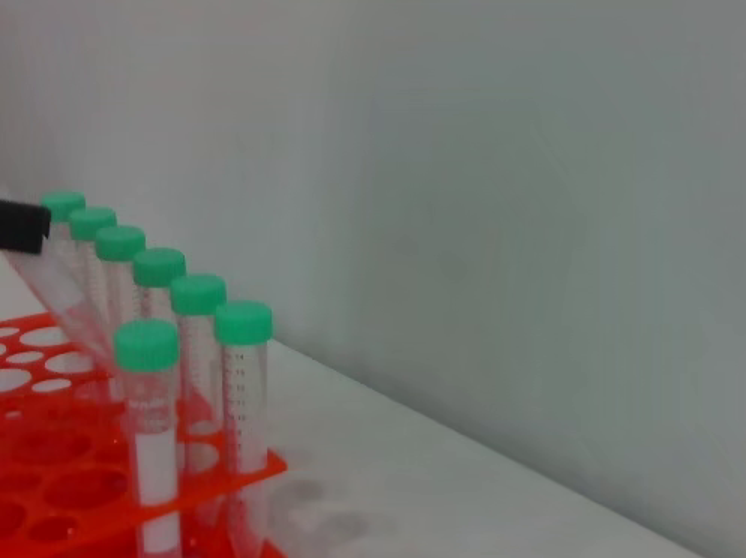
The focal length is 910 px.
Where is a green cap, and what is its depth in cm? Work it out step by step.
Pixel: (144, 344)
Edges: (146, 320), (146, 371)
Apparent size = 371 - 320 = 51 px
Actual size ≈ 1.9 cm
Distance from the camera = focal length * actual size / apparent size = 910 * 1.9 / 51 = 33.9 cm
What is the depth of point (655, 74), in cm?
38.9
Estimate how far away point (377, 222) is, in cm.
52.6
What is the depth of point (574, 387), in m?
0.466
